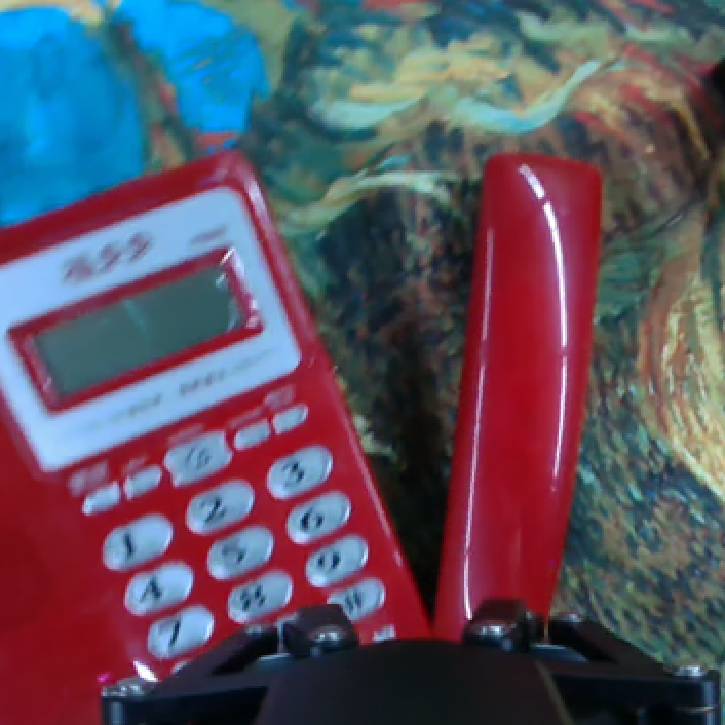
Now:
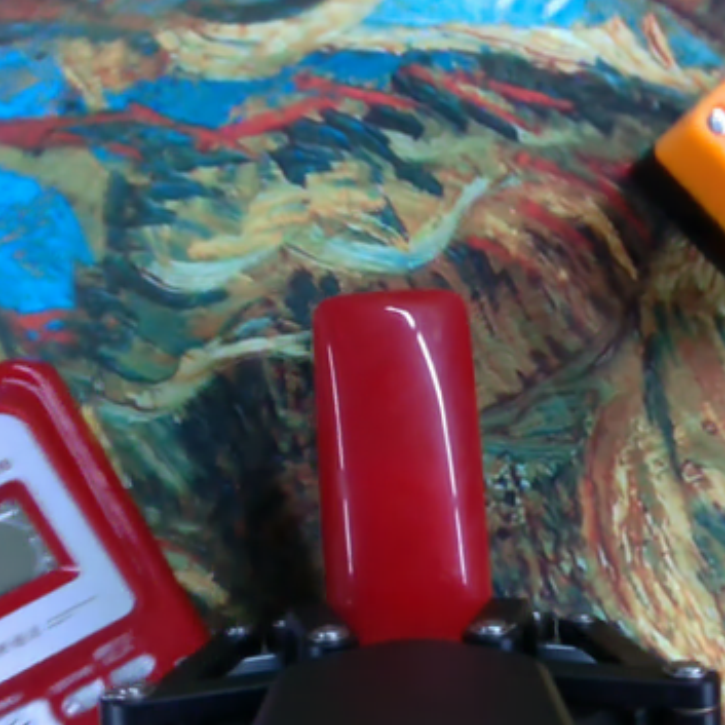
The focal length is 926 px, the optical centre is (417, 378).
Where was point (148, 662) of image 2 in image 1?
[303, 411]
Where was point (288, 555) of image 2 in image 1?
[401, 356]
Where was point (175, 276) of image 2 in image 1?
[335, 113]
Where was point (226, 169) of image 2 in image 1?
[386, 29]
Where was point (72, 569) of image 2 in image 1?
[257, 327]
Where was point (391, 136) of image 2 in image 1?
[523, 17]
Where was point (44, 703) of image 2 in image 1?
[221, 434]
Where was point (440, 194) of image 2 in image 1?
[557, 71]
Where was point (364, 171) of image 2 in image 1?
[497, 45]
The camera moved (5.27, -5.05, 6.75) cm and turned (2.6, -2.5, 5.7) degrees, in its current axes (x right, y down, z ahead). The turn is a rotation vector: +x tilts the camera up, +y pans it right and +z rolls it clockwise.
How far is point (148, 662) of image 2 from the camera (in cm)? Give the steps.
Same point in image 1: (303, 411)
Lens distortion: small
Corrected for the turn = (303, 411) rotated by (-2.6, 2.5, -5.7) degrees = (349, 462)
Shift in x = 349 - 148 = 201 px
Pixels from centre = 349 - 417 = -68 px
Depth = (focal length × move right - pixels from centre × move ahead) / shift = (926 × 5.27 - (-68) × 6.75) / 201 = (4880.02 - (-459)) / 201 = 5339.02 / 201 = 26.6 cm
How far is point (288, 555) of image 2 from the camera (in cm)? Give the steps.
Same point in image 1: (401, 356)
Lens distortion: small
Corrected for the turn = (401, 356) rotated by (-2.6, 2.5, -5.7) degrees = (441, 398)
Shift in y = 398 - 555 = -157 px
Pixels from centre = 398 - 378 = 20 px
Depth = (focal length × move down - pixels from centre × move ahead) / shift = (926 × (-5.05) - 20 × 6.75) / (-157) = (-4676.3 - 135) / (-157) = -4811.3 / (-157) = 30.6 cm
